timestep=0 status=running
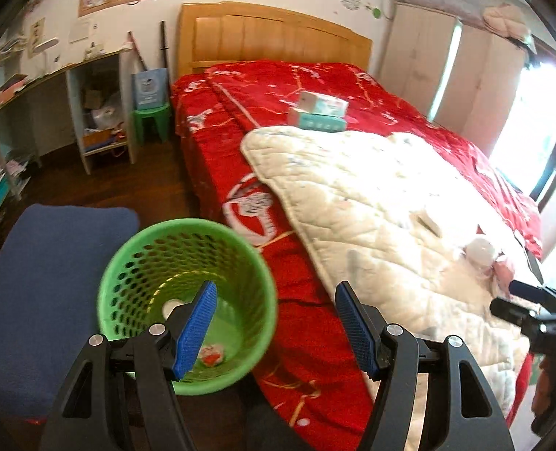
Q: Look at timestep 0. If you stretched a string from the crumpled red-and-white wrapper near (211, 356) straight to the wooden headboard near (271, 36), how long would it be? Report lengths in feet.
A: 6.3 feet.
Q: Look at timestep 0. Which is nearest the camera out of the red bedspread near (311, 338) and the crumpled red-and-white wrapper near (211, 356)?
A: The red bedspread.
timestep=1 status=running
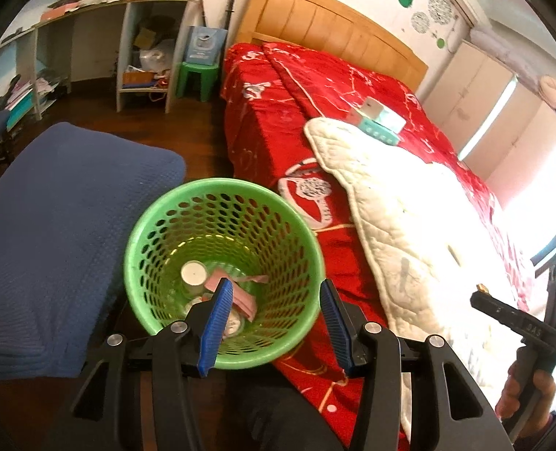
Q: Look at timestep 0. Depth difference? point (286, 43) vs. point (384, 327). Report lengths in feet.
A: 4.2 feet.
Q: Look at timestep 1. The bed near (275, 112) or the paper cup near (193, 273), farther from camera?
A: The bed.
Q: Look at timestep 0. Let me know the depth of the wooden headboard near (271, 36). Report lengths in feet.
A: 4.1 feet.
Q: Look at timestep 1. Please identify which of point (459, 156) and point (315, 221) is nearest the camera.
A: Point (315, 221).
